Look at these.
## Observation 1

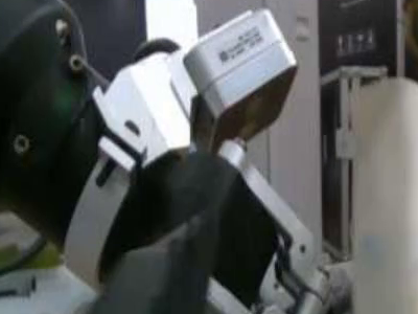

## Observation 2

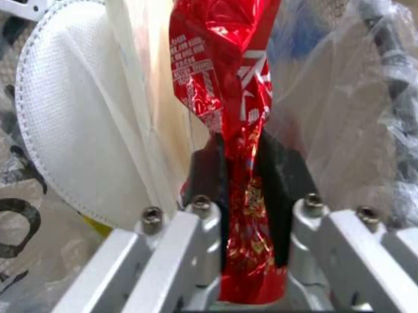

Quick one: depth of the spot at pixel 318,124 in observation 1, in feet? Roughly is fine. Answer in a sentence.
Looking through the camera, the spot at pixel 318,124 in observation 1 is about 7 feet away.
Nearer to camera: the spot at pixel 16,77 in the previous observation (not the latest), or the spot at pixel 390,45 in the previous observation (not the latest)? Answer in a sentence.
Between the spot at pixel 16,77 in the previous observation (not the latest) and the spot at pixel 390,45 in the previous observation (not the latest), the one that comes first in depth is the spot at pixel 16,77 in the previous observation (not the latest).
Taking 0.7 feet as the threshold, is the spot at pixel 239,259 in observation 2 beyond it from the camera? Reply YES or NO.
NO
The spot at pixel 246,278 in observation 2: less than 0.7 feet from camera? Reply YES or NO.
YES
